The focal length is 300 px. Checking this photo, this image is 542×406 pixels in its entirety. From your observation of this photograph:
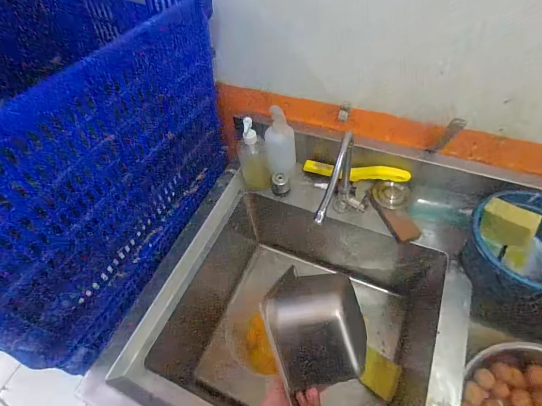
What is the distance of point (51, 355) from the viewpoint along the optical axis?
0.491 meters

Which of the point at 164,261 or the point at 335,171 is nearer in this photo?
the point at 335,171

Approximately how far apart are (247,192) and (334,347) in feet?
1.532

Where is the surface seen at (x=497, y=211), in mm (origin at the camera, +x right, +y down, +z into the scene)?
(408, 15, 550)

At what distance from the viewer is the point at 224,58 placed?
704mm

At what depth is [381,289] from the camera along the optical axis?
880 mm

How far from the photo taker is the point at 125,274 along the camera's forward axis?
599mm

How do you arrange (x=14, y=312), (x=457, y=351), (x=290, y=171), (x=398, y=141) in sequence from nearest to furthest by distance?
(x=14, y=312)
(x=457, y=351)
(x=398, y=141)
(x=290, y=171)

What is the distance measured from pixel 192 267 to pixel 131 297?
0.447 feet

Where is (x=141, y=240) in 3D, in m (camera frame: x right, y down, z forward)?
(-0.261, 0.076, 0.612)

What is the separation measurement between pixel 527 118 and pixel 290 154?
45.0cm

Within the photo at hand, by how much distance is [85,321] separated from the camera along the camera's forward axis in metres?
0.535

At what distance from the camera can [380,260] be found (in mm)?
865

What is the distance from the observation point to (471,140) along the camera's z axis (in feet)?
2.003

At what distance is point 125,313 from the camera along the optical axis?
0.627 metres

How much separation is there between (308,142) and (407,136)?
0.234 metres

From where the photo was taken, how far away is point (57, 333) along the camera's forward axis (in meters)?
0.488

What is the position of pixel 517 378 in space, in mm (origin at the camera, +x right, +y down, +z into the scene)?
(580, 413, 717)

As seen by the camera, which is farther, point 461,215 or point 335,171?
point 461,215

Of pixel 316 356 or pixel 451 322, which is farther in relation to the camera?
pixel 451 322

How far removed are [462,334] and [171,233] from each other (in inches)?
24.45

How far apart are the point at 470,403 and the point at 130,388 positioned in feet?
2.428

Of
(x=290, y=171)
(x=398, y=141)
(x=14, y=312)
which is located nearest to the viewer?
(x=14, y=312)
